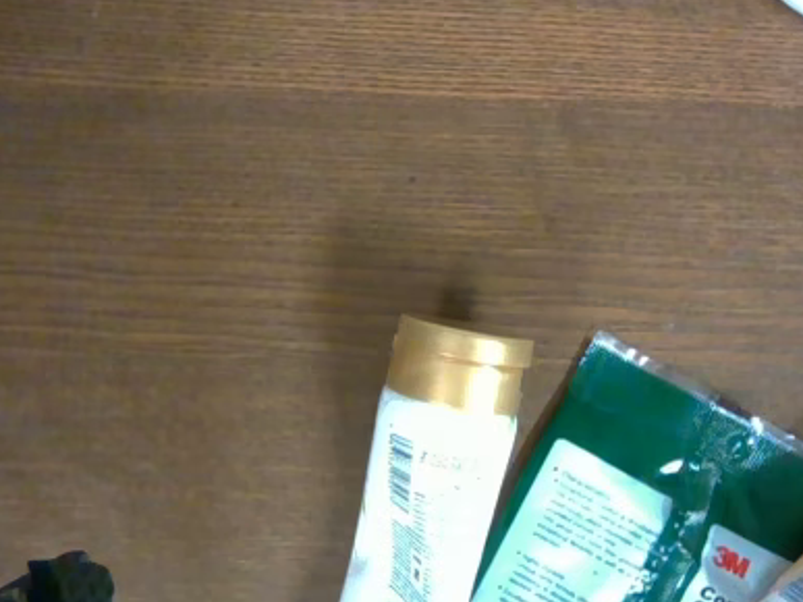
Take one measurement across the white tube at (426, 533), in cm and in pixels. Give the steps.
Actual span ≈ 4.3 cm
Opposite edges: (360, 519), (482, 545)
Apparent span = √((482 − 360)² + (545 − 519)²) = 125 px
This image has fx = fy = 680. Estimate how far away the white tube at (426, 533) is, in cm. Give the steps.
Distance from the camera = focal length × actual span ÷ apparent span = 680 × 4.3 ÷ 125 = 23.4 cm
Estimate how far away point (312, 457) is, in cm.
26.8
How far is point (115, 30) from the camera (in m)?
0.262
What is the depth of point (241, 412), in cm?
26.7
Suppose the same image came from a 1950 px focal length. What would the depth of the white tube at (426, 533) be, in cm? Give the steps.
Distance from the camera = focal length × actual span ÷ apparent span = 1950 × 4.3 ÷ 125 = 67.1 cm
